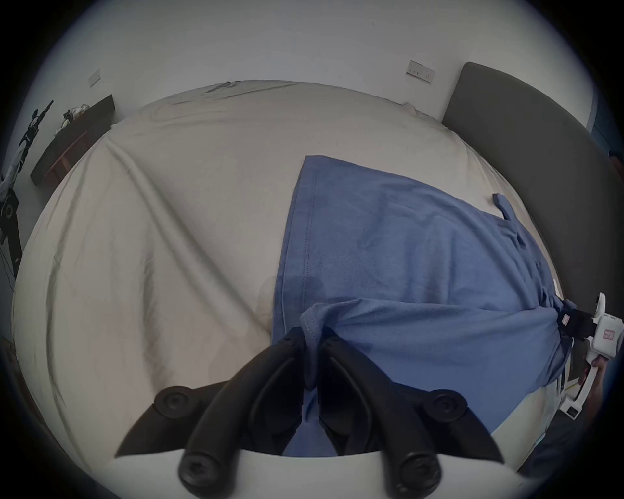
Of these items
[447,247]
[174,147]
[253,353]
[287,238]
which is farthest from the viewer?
[174,147]

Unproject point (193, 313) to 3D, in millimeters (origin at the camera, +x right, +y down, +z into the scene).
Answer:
(-92, 49, 119)

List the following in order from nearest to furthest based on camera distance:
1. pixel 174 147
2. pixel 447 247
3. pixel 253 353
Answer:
1. pixel 253 353
2. pixel 447 247
3. pixel 174 147

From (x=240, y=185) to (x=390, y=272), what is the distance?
0.192 meters

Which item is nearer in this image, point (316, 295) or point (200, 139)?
point (316, 295)

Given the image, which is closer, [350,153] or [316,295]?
[316,295]

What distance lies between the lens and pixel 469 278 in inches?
6.95

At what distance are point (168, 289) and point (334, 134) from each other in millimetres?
361

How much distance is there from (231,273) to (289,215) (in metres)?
0.080

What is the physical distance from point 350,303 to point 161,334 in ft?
0.509

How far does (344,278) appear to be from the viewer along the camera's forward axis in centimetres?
15.7

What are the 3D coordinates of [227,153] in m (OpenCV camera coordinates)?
(-0.130, -0.148, 0.239)

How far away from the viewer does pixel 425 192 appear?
9.47 inches

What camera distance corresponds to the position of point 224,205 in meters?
0.182

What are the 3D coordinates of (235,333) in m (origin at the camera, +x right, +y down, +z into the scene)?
(-0.056, 0.060, 0.117)

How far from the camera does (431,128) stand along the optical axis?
54.8 centimetres

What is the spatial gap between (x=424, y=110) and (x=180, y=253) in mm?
1364

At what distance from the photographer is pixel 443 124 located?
0.789 m

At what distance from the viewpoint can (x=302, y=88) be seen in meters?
0.592

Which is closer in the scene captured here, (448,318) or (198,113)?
(448,318)

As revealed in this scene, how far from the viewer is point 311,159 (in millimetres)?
245

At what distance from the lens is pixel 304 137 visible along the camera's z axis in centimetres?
28.8

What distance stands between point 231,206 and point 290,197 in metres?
0.065
